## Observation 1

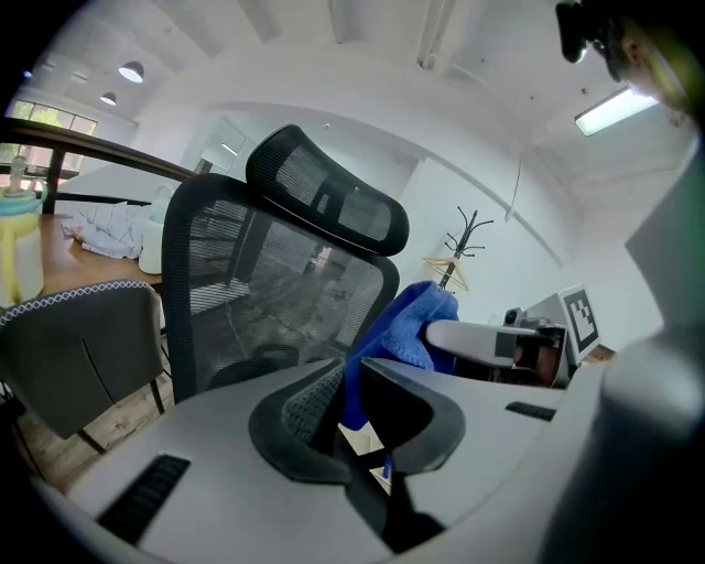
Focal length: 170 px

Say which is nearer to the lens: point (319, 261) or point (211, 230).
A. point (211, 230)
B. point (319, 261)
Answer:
A
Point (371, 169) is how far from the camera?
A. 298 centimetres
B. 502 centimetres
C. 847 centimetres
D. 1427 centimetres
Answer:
A
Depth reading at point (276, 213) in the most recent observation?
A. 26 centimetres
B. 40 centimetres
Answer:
A
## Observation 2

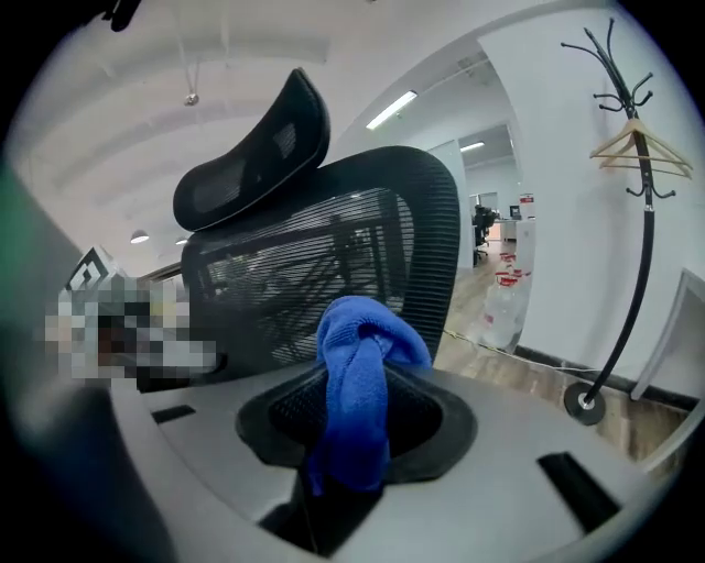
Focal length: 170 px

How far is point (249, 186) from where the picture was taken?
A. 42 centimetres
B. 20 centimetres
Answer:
B
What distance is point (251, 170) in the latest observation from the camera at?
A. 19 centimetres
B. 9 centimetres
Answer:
A
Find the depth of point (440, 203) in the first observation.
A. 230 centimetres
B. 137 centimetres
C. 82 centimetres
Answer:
B
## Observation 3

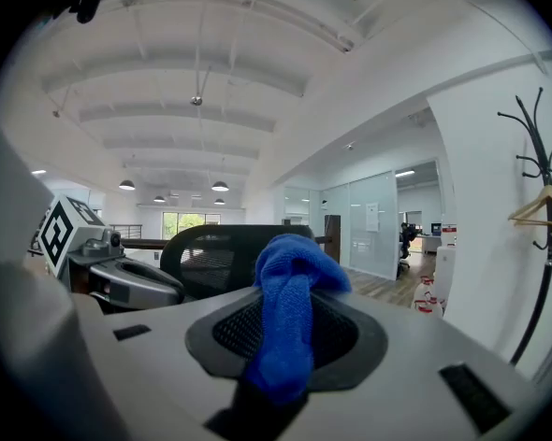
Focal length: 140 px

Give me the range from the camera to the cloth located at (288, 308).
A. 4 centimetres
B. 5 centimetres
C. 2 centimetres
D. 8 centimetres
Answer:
D
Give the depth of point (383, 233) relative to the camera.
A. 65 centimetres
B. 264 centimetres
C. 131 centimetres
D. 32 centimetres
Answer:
B
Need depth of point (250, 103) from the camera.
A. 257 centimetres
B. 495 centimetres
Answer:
A
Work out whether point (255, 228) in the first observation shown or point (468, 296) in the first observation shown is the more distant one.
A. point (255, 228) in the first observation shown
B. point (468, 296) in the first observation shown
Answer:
B
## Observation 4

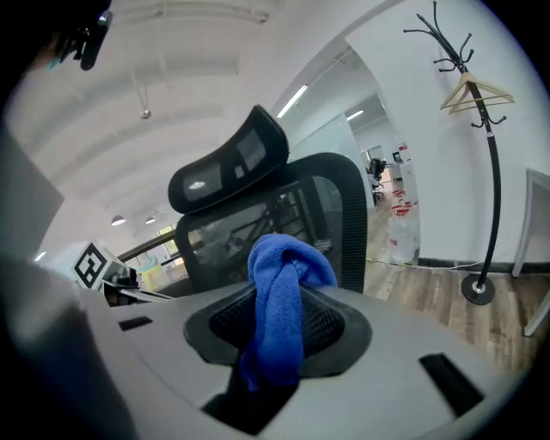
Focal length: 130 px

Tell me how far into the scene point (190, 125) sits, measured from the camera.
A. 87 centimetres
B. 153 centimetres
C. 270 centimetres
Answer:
C
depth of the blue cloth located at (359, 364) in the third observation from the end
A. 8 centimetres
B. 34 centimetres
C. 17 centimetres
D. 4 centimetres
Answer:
A
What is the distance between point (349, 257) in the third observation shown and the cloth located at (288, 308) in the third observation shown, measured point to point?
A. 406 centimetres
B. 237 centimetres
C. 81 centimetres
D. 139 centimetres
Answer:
A
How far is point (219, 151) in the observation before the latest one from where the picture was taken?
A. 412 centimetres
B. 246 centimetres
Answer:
A
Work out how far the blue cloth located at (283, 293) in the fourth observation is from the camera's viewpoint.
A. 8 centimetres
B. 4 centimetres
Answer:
A
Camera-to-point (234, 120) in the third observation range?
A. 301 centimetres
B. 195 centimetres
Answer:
A
